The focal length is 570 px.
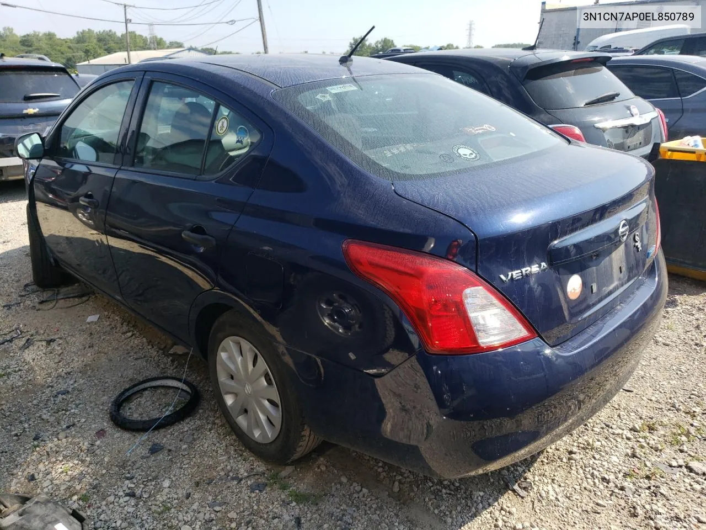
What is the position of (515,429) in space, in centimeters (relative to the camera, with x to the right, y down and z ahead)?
(53, 53, 185)

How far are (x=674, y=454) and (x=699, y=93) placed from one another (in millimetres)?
4960

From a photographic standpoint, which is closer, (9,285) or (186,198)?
(186,198)

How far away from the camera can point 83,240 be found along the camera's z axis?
349 cm

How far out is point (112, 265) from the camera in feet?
10.7

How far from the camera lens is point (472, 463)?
1863 mm

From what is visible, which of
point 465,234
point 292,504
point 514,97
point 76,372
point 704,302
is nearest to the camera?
point 465,234

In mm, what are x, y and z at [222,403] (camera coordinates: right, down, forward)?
(-616, 653, 2682)

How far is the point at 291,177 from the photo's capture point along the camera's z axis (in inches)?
84.1

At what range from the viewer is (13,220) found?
22.5 ft

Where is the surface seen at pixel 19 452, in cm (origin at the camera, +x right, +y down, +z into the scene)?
(-158, 89, 269)

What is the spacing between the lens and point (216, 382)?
267 cm

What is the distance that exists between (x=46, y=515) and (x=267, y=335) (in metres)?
1.03

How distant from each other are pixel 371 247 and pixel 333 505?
3.80ft

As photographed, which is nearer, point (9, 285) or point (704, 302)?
point (704, 302)

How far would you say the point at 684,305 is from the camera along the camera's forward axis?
13.1 ft

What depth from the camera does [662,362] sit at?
327 centimetres

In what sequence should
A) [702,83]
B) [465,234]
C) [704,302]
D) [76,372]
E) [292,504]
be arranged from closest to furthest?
[465,234]
[292,504]
[76,372]
[704,302]
[702,83]

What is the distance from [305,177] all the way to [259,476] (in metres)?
1.33

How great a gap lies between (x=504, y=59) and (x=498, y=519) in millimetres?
3934

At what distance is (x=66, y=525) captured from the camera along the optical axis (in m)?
2.10

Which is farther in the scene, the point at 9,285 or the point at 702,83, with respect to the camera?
the point at 702,83

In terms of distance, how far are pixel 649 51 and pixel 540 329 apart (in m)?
11.3
